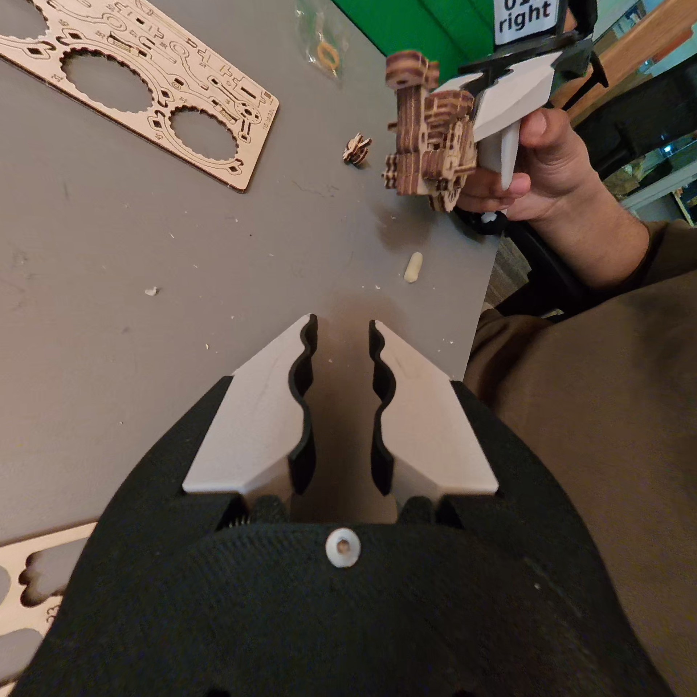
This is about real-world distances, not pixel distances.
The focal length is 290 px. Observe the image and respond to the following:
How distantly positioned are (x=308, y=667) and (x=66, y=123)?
0.198 meters

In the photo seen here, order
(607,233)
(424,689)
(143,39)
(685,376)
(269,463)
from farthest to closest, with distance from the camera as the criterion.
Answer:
(607,233) → (685,376) → (143,39) → (269,463) → (424,689)

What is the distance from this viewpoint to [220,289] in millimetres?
140

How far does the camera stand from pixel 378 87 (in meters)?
0.285

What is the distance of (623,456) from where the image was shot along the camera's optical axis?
0.176 meters

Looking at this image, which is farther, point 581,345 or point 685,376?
point 581,345

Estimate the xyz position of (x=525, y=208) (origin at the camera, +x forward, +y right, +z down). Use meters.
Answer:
(0.272, 0.165, -0.130)

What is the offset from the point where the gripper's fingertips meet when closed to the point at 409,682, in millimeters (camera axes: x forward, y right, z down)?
(-115, 8, 57)

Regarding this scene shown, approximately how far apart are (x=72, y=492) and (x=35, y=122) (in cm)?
14.5

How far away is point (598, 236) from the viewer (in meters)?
0.305

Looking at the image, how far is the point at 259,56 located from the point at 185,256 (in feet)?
0.572

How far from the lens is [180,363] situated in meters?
0.122

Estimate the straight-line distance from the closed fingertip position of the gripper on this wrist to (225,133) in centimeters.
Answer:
13.1

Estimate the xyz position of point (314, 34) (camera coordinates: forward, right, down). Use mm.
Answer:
(232, -27, -249)

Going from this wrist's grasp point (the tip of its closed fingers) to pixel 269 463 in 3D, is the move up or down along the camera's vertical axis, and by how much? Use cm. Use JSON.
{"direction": "down", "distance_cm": 4.1}

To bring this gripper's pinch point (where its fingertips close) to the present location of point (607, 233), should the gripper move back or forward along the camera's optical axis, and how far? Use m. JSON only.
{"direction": "forward", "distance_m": 0.152}

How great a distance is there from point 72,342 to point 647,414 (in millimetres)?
299

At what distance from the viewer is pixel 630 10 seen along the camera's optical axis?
2914 mm

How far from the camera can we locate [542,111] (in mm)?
183

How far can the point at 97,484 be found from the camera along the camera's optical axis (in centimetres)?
9.8

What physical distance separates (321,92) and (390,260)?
0.148 m

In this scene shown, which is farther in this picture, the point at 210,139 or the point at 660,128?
the point at 660,128

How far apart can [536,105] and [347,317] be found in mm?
151

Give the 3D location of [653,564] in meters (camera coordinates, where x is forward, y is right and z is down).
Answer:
(0.145, 0.152, 0.107)

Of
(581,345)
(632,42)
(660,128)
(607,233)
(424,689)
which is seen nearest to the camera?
(424,689)

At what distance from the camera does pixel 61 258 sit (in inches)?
4.34
